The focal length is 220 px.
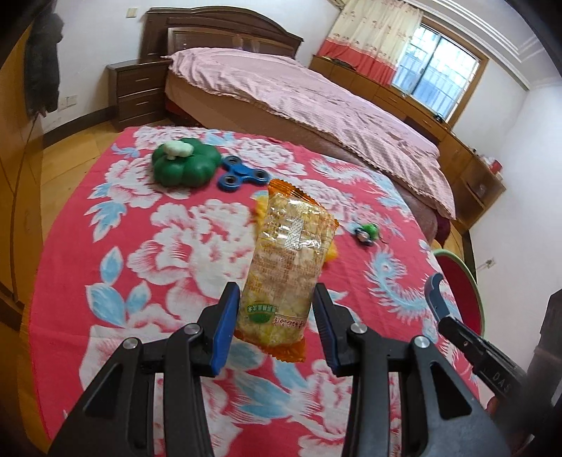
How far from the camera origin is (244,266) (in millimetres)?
197

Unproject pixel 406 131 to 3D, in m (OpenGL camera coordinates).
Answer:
(1.062, 0.844, -1.423)

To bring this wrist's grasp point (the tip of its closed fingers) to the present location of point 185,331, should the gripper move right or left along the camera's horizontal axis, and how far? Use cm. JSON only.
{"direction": "left", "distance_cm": 3.6}

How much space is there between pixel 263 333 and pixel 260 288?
0.025 metres

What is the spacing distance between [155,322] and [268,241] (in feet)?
0.371

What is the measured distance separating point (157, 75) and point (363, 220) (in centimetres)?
162.8

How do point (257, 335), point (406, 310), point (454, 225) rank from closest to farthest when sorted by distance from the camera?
point (257, 335) → point (406, 310) → point (454, 225)

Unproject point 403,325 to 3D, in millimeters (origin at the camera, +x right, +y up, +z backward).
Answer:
(143, -107, -202)

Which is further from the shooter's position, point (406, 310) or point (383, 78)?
point (383, 78)

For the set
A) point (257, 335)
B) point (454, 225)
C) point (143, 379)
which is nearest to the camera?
point (143, 379)

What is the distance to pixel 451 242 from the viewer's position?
158.6 centimetres

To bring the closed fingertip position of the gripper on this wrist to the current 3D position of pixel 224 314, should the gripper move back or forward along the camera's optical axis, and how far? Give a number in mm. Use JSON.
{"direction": "back", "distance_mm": 42}

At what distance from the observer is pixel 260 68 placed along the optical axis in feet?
4.316

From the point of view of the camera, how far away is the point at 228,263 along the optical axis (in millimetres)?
193

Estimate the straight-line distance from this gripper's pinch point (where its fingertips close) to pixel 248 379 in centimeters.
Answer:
7.8

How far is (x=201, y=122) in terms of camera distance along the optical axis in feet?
3.710

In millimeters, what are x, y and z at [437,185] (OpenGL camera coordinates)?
(633, 188, -672)

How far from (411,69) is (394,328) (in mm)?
3820

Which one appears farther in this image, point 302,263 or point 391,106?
point 391,106

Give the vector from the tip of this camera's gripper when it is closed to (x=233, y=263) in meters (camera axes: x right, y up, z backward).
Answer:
(-0.042, 0.007, -0.065)

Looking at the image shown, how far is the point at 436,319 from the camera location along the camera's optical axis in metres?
0.154

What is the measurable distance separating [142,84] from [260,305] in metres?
1.669

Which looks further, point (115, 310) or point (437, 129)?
point (437, 129)

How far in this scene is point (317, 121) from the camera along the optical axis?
0.803 meters

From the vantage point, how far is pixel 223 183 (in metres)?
0.252

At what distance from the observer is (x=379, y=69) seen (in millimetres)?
2204

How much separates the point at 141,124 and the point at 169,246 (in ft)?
5.338
